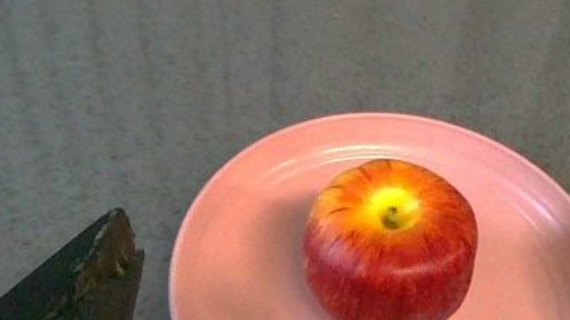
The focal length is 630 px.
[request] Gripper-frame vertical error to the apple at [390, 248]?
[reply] 3.8 inches down
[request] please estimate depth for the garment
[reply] I can't tell, because I don't see any garment.
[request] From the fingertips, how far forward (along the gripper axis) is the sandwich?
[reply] No sandwich in view, so I can't say.
